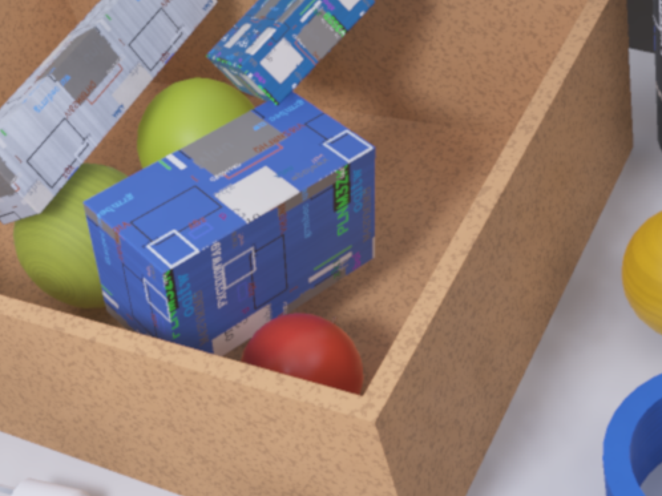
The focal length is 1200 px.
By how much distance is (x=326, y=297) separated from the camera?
2.198ft

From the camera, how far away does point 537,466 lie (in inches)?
22.37

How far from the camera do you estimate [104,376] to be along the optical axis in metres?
0.539

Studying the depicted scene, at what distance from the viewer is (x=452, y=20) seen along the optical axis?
0.688 meters

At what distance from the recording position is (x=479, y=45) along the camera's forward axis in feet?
2.272

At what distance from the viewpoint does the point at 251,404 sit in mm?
491

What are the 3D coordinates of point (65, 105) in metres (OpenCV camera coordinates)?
(-0.142, -0.076, 0.642)

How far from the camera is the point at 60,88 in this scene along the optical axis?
25.24 inches

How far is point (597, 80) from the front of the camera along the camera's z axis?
0.620m

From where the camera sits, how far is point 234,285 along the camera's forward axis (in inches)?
22.29
